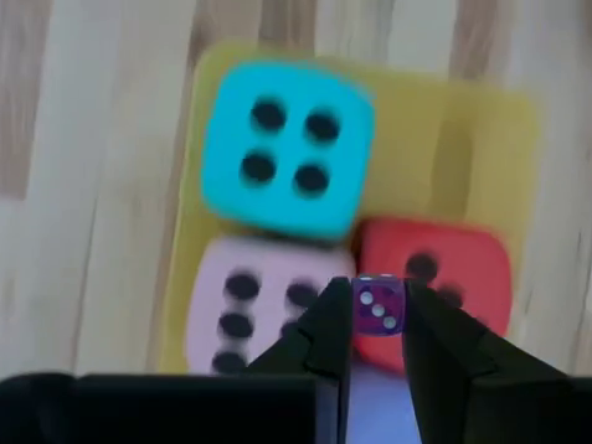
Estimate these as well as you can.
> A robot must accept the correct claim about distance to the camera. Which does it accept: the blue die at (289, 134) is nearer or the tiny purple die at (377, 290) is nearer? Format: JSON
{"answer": "the tiny purple die is nearer"}
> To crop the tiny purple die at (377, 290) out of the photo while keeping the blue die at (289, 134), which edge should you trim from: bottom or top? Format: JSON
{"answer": "bottom"}
